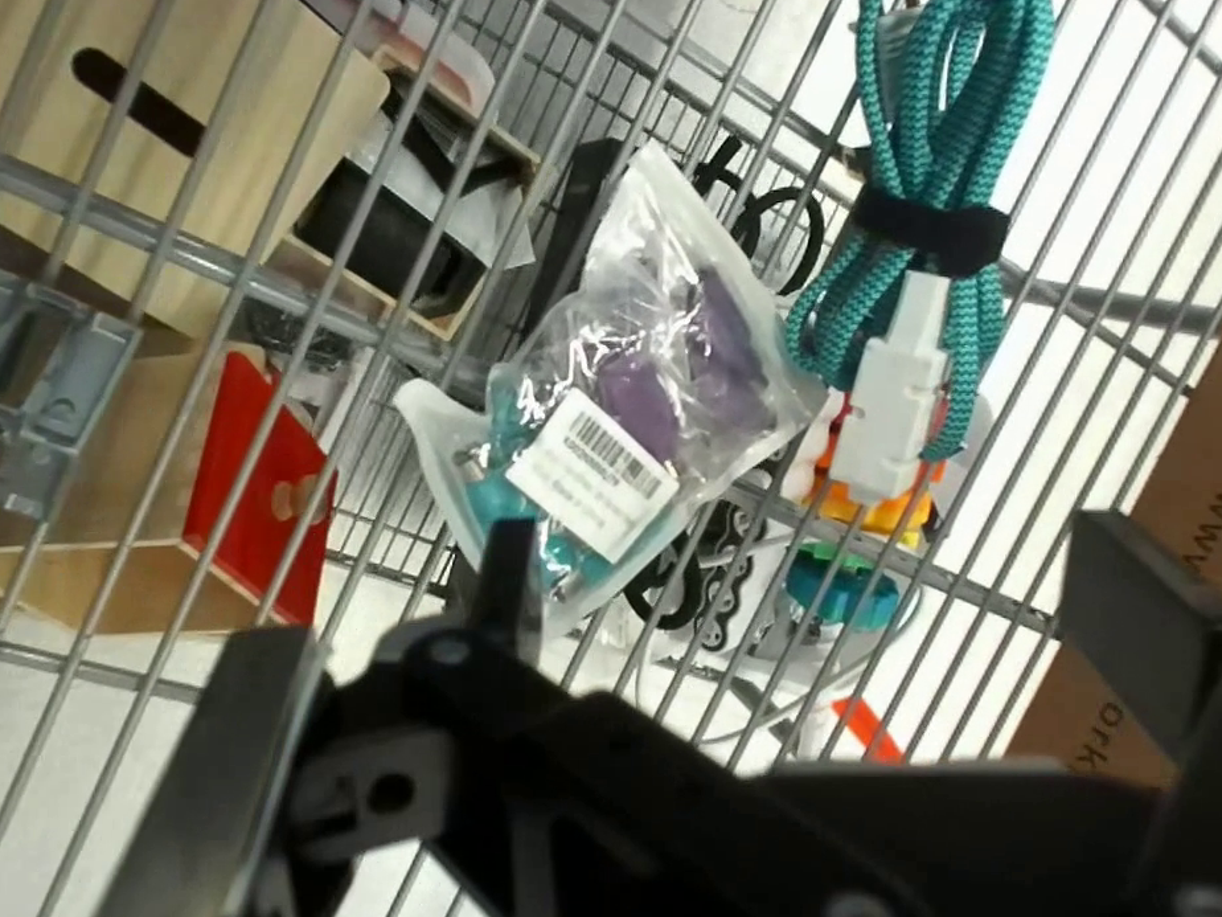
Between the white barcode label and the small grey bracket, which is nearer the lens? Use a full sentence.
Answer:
Looking at the small grey bracket and the white barcode label, the camera sits closer to the small grey bracket.
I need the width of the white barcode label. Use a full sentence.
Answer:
The white barcode label is roughly 3.2 cm across.
